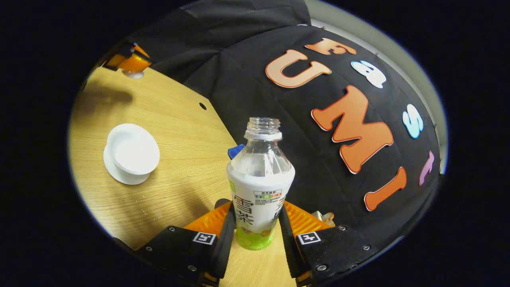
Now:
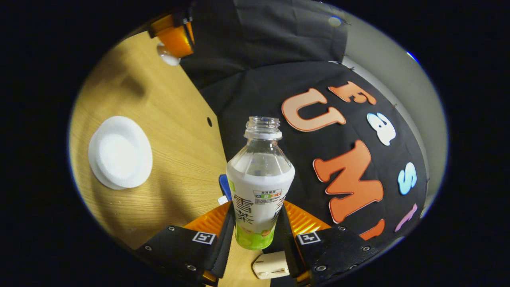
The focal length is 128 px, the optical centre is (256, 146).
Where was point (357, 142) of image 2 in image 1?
[349, 87]
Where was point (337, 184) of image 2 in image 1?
[341, 131]
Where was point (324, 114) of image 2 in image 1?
[308, 69]
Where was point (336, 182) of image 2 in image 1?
[340, 129]
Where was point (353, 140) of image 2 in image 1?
[344, 86]
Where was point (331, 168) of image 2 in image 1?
[330, 116]
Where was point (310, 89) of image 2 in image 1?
[288, 50]
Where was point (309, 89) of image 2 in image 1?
[286, 50]
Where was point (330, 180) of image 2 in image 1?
[333, 127]
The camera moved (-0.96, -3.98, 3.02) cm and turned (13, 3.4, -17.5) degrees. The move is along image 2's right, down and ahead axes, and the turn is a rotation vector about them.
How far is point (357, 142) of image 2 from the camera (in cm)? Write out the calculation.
Same point in image 1: (349, 87)
Lens distortion: too large to triangulate
Estimated depth ~ 45.8 cm
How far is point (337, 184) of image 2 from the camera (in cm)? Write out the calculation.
Same point in image 1: (341, 131)
Lens distortion: too large to triangulate
Estimated depth ~ 41.3 cm
